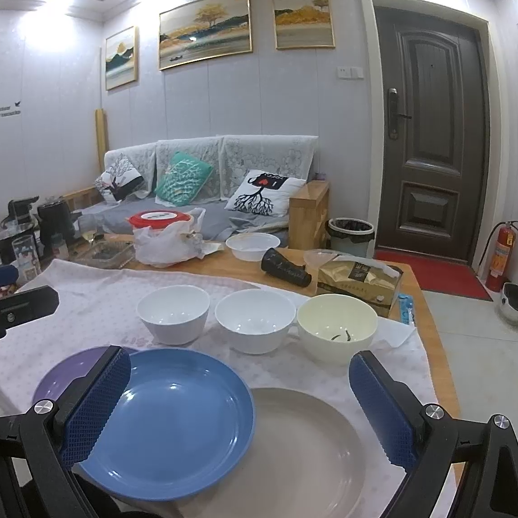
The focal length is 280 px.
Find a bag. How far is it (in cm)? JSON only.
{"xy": [176, 244], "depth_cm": 65.2}
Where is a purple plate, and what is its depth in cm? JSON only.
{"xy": [79, 364], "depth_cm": 35.2}
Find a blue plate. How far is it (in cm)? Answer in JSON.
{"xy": [182, 423], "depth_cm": 26.4}
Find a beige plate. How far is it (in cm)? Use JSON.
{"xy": [297, 483], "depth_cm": 21.1}
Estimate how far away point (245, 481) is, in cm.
21.9
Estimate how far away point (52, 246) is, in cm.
72.3
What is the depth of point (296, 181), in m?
1.593
